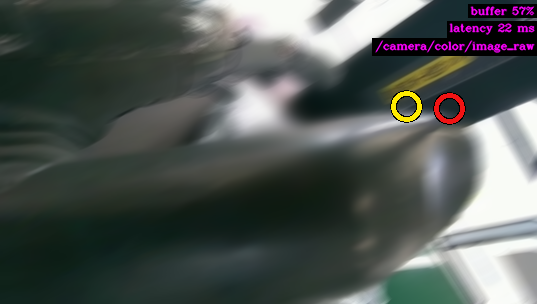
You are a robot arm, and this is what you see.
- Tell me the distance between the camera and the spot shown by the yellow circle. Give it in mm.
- 352 mm
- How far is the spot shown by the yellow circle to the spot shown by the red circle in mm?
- 48 mm
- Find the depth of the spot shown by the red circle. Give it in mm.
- 333 mm
